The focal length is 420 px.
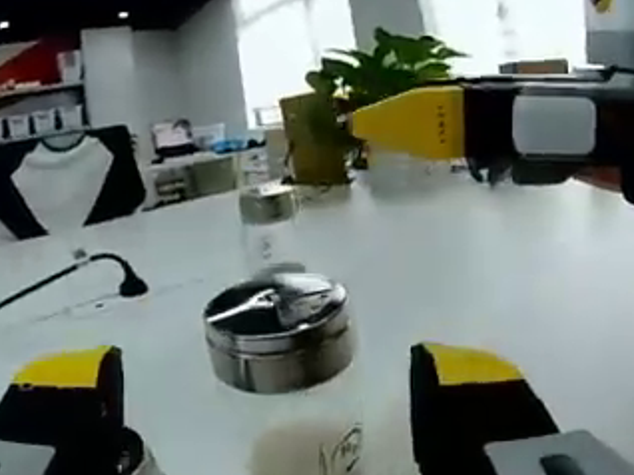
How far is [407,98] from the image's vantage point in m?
0.149

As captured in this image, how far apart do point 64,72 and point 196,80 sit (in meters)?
1.693

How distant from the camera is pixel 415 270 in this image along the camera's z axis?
1.562 ft

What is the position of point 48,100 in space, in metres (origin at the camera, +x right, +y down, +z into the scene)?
(-3.142, -1.509, 3.991)

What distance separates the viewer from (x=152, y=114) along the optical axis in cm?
484.3

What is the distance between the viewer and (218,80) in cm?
449.2

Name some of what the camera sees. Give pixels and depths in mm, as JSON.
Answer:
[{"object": "seasoning bottle", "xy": [294, 422], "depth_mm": 136}, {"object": "metal cap", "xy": [278, 332], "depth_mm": 128}, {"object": "potted plant", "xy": [369, 78], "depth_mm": 876}]

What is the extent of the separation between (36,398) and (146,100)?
17.812 feet

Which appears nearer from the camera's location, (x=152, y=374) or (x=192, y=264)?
(x=152, y=374)

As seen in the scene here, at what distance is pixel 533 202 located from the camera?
650mm

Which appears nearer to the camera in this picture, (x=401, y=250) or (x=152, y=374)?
(x=152, y=374)

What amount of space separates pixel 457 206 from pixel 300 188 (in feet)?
1.725

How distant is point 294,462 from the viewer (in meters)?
0.141

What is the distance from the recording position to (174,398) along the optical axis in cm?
28.4

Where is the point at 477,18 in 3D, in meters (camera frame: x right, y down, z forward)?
(1.012, -1.261, 2.152)

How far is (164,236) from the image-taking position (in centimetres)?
78.4

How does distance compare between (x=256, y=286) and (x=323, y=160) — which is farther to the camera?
(x=323, y=160)

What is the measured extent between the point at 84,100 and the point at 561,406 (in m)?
5.264
